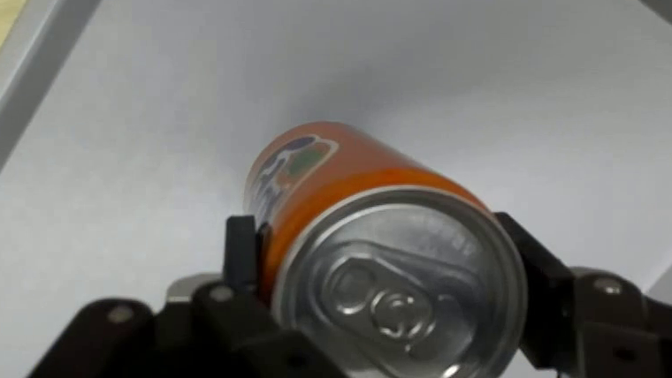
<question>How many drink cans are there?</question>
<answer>One can.</answer>
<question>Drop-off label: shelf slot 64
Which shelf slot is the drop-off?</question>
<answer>The drop-off is shelf slot 64.</answer>
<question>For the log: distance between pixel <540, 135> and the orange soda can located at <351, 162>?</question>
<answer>About 15.5 centimetres.</answer>
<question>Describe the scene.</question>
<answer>A black gripper has its fingers on either side of an orange drink can with a silver top and a pull tab. Behind it is a plain, pale grey surface, with a raised-looking edge at the left.</answer>
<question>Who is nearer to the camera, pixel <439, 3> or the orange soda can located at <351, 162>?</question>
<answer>The orange soda can located at <351, 162>.</answer>
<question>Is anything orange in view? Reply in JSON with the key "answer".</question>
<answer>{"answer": "yes"}</answer>
